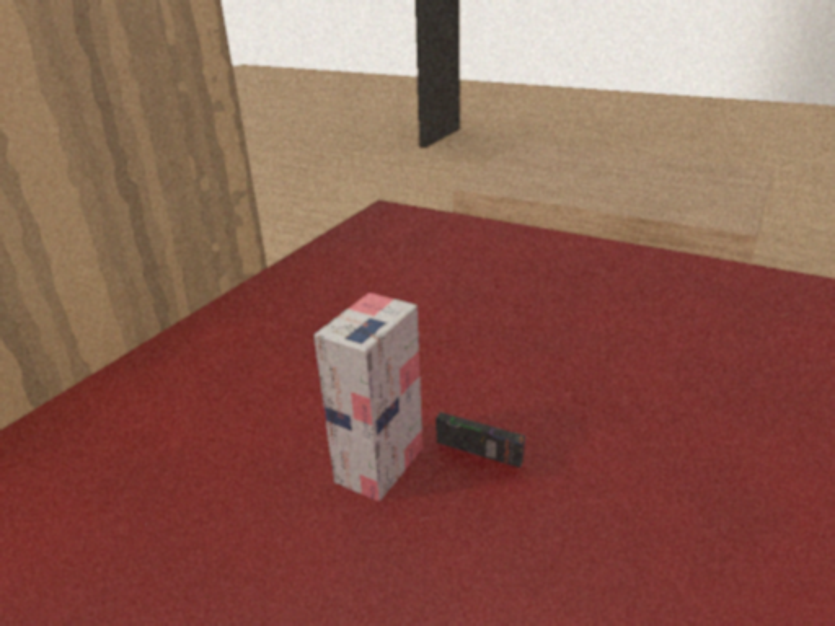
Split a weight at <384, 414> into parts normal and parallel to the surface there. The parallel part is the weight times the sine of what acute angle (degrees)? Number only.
90
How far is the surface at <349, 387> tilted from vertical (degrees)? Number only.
0
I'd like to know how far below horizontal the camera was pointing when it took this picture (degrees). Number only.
31
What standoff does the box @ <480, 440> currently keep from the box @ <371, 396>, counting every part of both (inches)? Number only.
0.4
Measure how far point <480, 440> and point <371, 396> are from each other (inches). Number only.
3.6
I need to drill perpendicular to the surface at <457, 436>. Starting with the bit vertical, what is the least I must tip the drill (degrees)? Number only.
90
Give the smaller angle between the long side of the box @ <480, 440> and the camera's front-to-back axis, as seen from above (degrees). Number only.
63
